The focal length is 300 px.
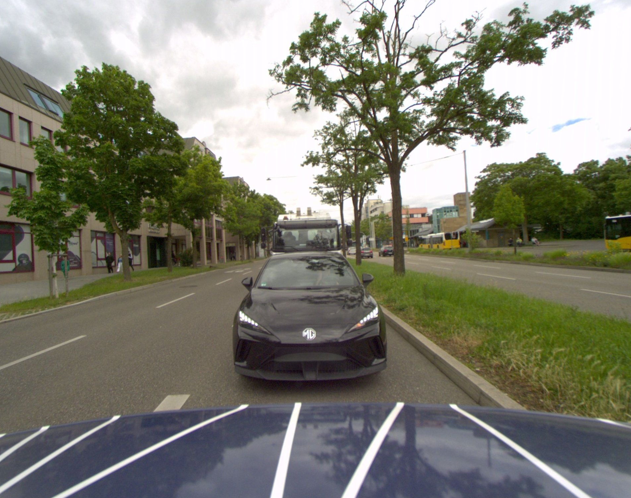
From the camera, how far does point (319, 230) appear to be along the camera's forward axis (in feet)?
30.7

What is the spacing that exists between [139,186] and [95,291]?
640cm

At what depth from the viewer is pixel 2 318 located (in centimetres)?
847

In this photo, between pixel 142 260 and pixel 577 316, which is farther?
pixel 142 260

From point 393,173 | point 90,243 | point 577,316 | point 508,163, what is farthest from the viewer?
point 508,163

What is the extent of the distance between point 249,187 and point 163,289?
3806 centimetres

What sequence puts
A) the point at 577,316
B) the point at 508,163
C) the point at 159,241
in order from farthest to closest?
the point at 508,163
the point at 159,241
the point at 577,316

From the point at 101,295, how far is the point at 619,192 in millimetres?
38237

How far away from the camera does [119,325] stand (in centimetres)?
710

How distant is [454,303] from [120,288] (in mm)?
13393

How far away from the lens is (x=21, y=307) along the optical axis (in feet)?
32.3

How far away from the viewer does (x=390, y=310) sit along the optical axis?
717 cm

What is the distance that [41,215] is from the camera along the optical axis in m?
10.2

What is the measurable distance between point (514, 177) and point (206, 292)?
171ft

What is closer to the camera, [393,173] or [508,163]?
[393,173]

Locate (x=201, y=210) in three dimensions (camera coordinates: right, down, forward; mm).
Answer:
(-10279, -3435, 26514)

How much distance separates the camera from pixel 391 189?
12.2 m

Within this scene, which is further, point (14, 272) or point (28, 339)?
point (14, 272)

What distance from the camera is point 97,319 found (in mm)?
7930

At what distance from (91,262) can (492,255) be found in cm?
3308

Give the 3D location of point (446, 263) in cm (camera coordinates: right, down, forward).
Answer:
(1060, 121, 2537)

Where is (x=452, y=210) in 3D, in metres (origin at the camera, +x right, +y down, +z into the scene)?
(30.87, -8.72, 70.99)

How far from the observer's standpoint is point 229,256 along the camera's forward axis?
54.5 m
